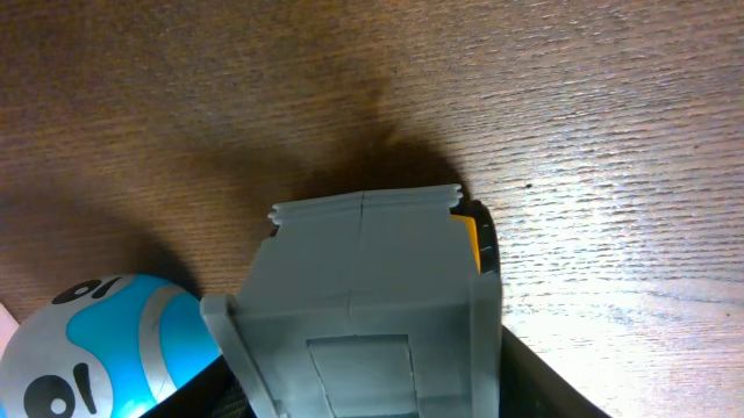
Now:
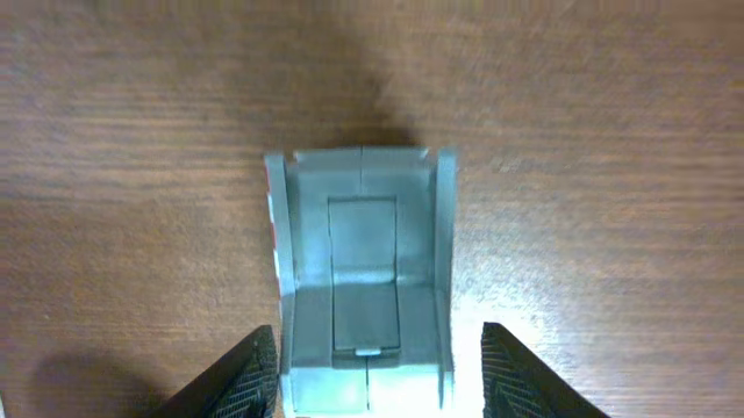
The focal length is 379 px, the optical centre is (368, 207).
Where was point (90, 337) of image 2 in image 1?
[20, 161]
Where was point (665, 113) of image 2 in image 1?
out of view
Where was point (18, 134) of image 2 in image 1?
out of view
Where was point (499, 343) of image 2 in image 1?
on the gripper
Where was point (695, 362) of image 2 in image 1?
out of view
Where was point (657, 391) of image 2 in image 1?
out of view
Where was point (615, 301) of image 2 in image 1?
out of view
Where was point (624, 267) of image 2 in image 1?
out of view
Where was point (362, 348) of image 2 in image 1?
out of view
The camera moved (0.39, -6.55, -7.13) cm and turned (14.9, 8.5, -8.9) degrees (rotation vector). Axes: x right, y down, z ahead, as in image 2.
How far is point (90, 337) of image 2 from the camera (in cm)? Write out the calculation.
Match in image 1: (20, 161)
Lens distortion: small
With the camera's turn undone = (20, 161) rotated by (-14.9, -8.5, 8.9) degrees = (-87, 194)
Disparity in x = -87 - 90 = -177 px
Pixels from centre = -87 - 368 = -455 px
Depth = (focal length * move right - pixels from centre * move ahead) / disparity = (379 * 0.39 - (-455) * (-7.13)) / (-177) = (147.81 - 3244.15) / (-177) = -3096.34 / (-177) = 17.5 cm
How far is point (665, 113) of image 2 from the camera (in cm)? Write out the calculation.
Match in image 1: out of view, so can't triangulate
Depth by eye ~ 15.4 cm
